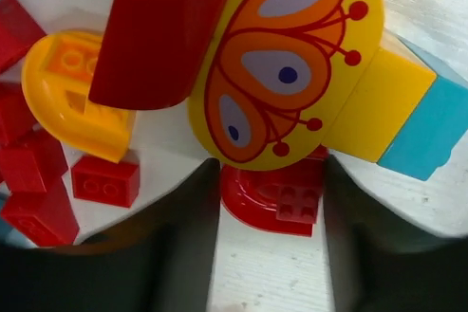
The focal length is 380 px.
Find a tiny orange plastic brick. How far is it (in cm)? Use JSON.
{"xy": [59, 65], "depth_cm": 12.2}
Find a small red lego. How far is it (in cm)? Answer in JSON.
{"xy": [101, 181], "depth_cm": 15.0}
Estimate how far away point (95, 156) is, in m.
0.145
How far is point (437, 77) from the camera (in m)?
0.099
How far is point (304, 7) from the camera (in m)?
0.086
